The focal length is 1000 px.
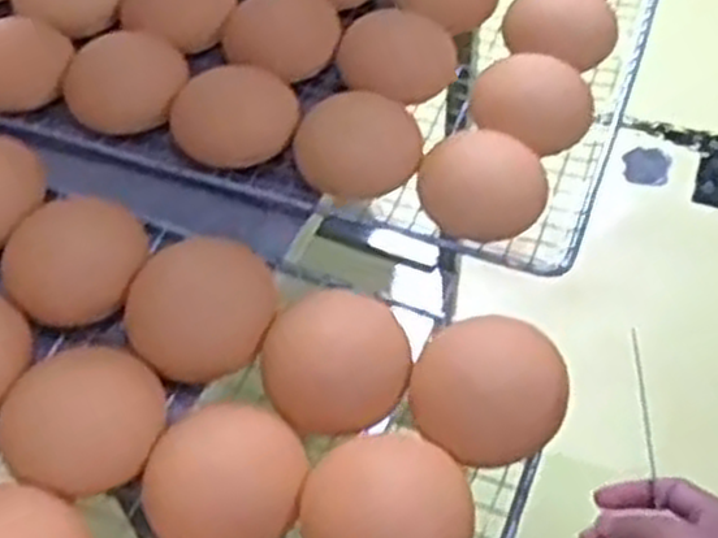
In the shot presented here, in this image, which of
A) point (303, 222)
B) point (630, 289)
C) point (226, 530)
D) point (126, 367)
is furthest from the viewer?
point (630, 289)

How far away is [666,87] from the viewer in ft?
6.896

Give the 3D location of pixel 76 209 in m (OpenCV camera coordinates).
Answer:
(-0.199, -0.042, 0.710)

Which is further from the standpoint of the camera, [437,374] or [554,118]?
[554,118]

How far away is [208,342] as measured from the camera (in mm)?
688

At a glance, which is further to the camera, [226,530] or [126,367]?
[126,367]

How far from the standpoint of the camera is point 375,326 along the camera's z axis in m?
0.663

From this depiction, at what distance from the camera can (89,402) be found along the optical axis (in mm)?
644

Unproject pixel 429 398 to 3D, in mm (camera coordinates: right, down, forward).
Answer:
(46, 84, 652)

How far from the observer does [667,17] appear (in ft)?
7.356

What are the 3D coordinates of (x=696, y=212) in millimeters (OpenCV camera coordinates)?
(640, -107, 1886)

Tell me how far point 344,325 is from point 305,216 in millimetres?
159

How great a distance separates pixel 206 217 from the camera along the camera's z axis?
80.0 centimetres

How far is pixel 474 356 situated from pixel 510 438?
5.7cm

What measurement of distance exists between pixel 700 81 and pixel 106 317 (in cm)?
171.2

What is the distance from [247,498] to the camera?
2.001ft

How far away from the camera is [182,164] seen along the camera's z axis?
80.5 cm

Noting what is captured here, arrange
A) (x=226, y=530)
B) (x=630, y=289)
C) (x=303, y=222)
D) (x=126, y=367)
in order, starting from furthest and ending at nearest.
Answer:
(x=630, y=289)
(x=303, y=222)
(x=126, y=367)
(x=226, y=530)

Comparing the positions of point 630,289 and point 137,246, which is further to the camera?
point 630,289

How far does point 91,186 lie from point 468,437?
374mm

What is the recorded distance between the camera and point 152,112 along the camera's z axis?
0.812m

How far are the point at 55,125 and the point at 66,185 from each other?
0.171ft

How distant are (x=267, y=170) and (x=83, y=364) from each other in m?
0.226
